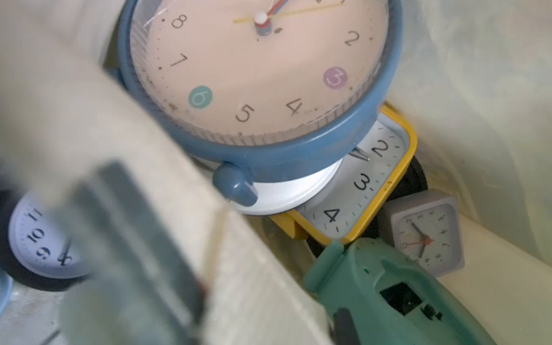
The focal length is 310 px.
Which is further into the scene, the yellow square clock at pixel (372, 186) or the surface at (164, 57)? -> the yellow square clock at pixel (372, 186)
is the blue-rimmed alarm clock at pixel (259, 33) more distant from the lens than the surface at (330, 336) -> yes
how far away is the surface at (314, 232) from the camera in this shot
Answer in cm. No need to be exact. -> 20 centimetres
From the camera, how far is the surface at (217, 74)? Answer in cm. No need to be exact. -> 15 centimetres
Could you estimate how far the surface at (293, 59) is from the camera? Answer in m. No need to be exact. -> 0.15 metres
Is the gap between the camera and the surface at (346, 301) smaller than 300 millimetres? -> yes
